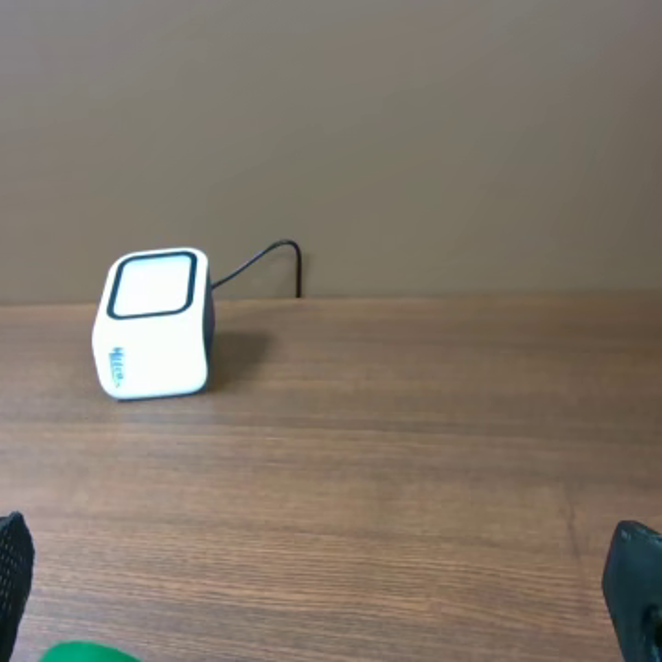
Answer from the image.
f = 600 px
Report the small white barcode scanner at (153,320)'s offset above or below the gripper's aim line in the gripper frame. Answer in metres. 0.119 meters down
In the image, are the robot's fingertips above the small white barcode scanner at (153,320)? No
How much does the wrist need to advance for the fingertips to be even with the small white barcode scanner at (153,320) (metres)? About 0.359 meters
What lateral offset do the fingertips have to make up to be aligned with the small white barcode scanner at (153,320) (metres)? 0.133 meters left
